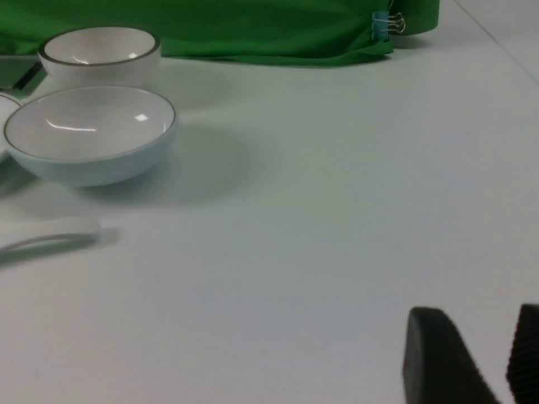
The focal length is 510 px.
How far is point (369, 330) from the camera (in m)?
0.296
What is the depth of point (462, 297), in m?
0.320
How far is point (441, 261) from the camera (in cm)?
34.6
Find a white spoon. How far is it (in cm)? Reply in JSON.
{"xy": [5, 246], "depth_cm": 33.9}
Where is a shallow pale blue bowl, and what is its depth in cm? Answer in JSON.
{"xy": [91, 132], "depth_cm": 47.7}
